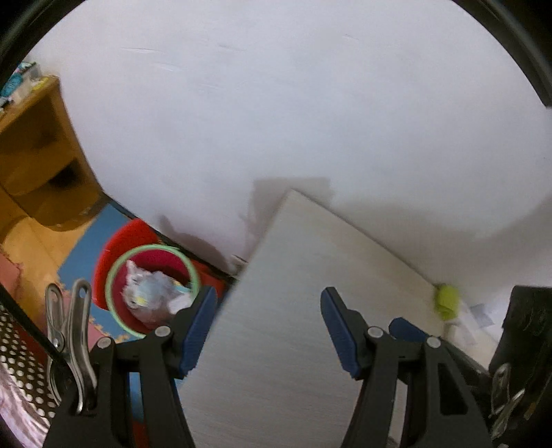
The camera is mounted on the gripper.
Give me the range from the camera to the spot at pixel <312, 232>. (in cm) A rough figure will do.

30 centimeters

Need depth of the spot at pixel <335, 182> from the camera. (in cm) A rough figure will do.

28 centimeters

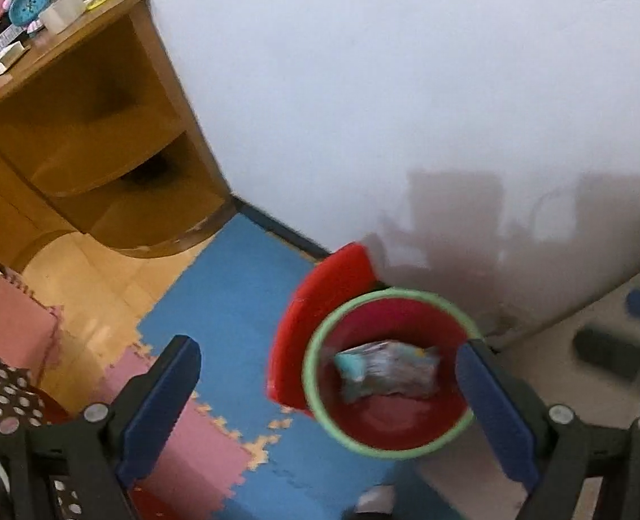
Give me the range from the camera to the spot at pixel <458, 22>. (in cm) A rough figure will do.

23 centimeters

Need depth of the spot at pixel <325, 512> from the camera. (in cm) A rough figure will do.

73 centimeters

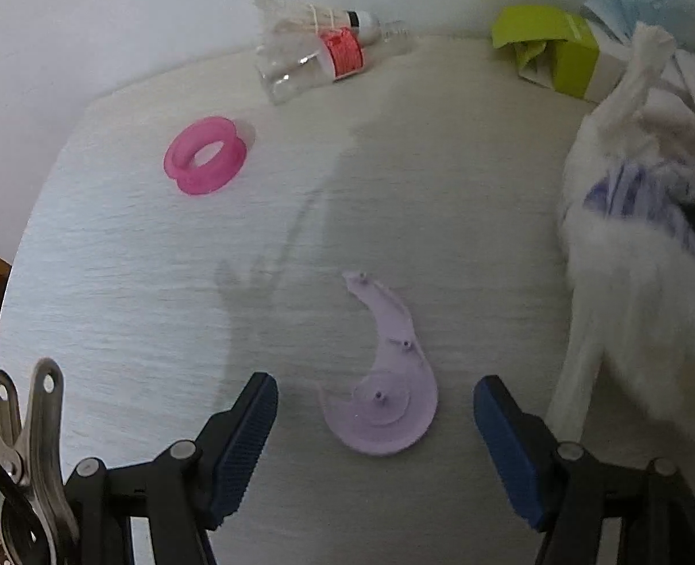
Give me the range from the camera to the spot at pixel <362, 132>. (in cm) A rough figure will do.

17 centimeters

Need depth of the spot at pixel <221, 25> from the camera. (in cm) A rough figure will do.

20 centimeters

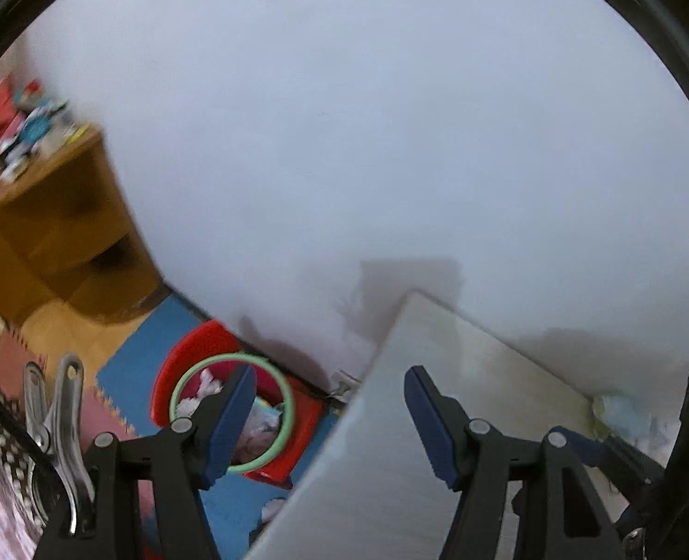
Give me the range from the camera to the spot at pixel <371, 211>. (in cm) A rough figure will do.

31 centimeters

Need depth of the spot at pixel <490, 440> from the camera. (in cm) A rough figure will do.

6 centimeters

